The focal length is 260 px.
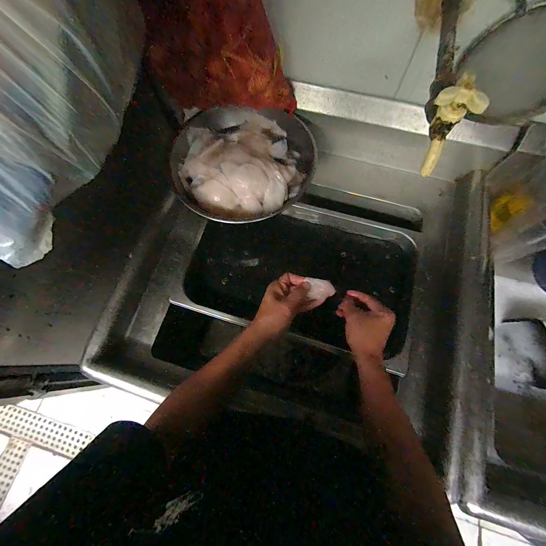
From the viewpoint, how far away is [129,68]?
419 mm

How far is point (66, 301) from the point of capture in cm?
52.6

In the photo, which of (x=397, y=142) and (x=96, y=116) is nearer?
(x=96, y=116)

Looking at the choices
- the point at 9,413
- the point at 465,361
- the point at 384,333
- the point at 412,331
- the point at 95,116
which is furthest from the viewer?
the point at 9,413

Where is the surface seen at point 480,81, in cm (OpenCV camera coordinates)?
(37.8, -34.9, 47.7)

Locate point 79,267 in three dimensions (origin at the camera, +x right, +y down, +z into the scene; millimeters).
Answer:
(-390, -11, 527)

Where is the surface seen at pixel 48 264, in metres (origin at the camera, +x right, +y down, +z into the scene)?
(-0.400, -0.015, 0.467)

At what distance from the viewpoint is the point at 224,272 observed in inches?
25.16

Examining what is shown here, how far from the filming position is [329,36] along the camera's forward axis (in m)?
0.500

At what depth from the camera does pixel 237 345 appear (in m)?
0.436

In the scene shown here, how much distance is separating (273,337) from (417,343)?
1.009 feet

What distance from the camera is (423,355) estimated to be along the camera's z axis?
0.519m

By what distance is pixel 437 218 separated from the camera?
24.23 inches

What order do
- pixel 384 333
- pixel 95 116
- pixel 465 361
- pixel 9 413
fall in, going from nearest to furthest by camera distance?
pixel 95 116 → pixel 384 333 → pixel 465 361 → pixel 9 413

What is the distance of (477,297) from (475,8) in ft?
1.602

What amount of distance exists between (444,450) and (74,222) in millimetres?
764

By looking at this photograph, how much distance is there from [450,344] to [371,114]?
1.649ft

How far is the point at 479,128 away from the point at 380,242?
294mm

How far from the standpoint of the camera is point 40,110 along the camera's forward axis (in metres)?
0.202

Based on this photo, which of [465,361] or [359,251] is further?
[359,251]

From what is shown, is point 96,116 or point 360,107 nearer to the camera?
point 96,116

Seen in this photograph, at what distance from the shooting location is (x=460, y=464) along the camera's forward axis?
0.433 m

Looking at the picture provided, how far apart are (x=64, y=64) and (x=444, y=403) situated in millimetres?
663
